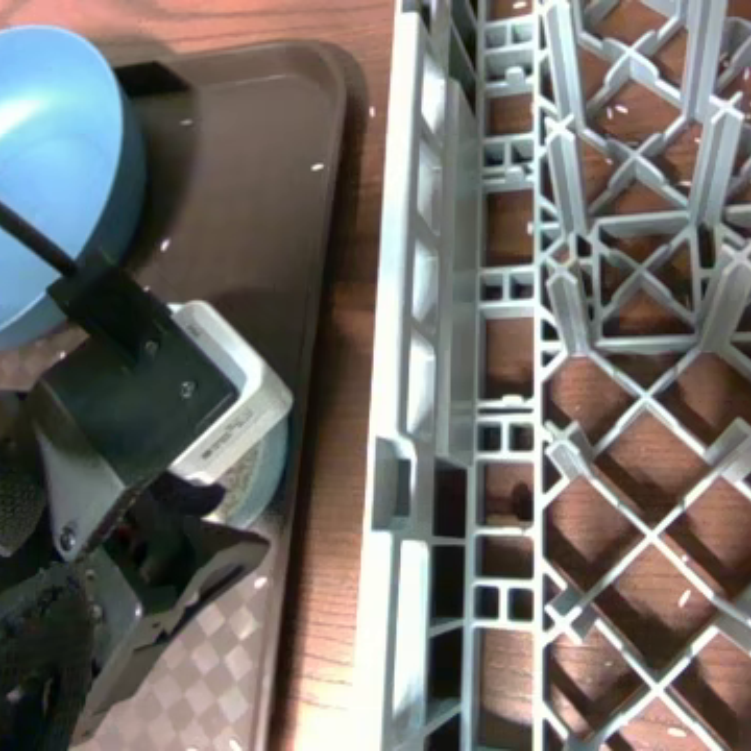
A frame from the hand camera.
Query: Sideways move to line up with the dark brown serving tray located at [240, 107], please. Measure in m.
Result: Left 0.102 m
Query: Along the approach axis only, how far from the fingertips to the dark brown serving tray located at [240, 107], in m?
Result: Roughly 0.348 m
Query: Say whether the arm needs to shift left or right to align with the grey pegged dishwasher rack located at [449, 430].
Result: Right
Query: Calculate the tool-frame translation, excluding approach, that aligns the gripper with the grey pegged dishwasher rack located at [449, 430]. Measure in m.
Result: Right 0.013 m and down 0.059 m
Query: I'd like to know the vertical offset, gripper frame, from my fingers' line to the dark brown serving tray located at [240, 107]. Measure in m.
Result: Up 0.049 m
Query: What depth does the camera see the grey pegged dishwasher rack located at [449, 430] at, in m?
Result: Roughly 0.263 m
